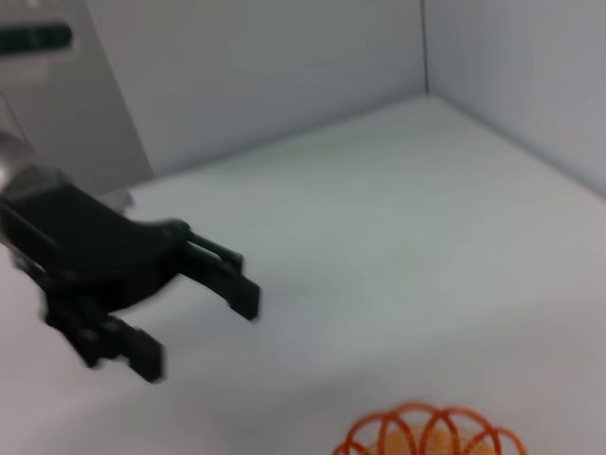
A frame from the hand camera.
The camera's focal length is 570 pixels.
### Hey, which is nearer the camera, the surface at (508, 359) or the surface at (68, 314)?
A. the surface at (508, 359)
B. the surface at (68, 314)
B

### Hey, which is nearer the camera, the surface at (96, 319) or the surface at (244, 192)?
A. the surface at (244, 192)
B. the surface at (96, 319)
B

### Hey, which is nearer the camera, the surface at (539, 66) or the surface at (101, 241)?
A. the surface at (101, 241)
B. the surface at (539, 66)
A

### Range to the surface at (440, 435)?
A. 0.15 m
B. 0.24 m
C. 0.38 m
C

